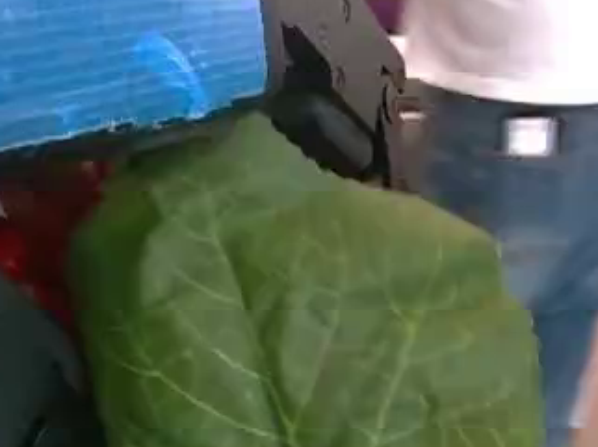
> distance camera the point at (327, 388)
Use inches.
approximately 3.2 inches
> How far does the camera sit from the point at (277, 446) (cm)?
approximately 8.0 centimetres
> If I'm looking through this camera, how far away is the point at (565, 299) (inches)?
approximately 37.9 inches
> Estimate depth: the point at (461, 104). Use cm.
approximately 86.0 centimetres
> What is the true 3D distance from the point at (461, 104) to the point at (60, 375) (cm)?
approximately 81.7 centimetres
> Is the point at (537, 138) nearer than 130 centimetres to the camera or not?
yes
